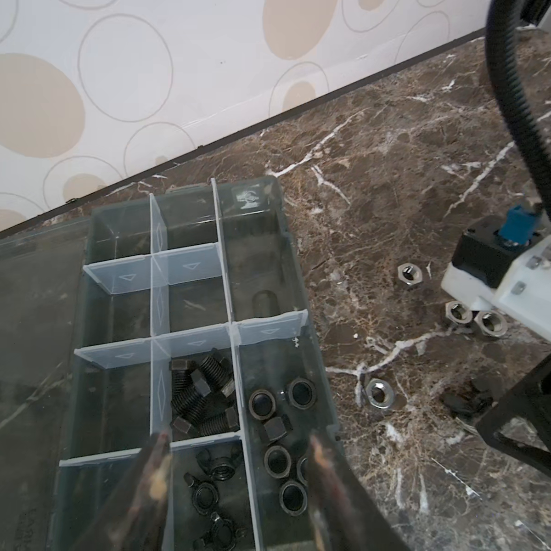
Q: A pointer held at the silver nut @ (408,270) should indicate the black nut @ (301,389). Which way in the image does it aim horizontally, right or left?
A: left
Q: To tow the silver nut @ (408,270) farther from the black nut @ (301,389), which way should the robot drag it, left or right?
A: right
